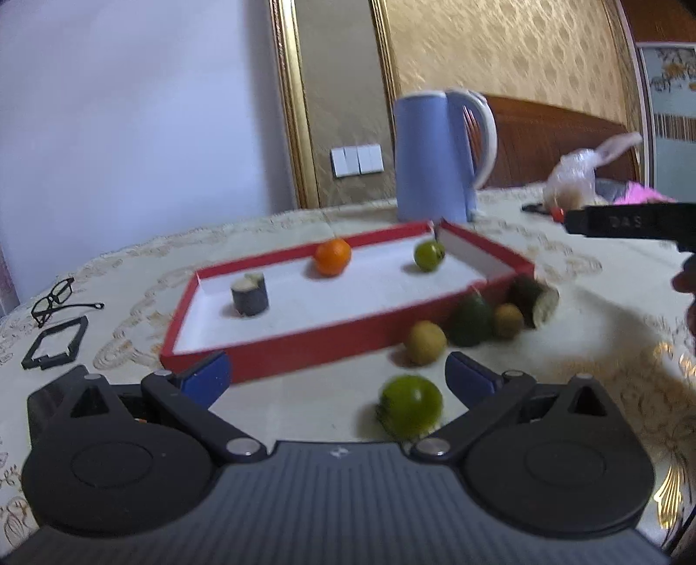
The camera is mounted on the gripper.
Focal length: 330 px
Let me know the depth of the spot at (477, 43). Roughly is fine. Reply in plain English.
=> The distance between the camera and the spot at (477, 43) comes out to 106 cm.
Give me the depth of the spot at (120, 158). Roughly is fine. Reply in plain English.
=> The estimated depth of the spot at (120, 158) from the camera is 86 cm.
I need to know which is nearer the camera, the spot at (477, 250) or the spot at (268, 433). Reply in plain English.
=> In the comparison between the spot at (477, 250) and the spot at (268, 433), the closer to the camera is the spot at (268, 433).
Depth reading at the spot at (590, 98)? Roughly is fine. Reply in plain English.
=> Along the camera's viewing axis, the spot at (590, 98) is 135 cm out.
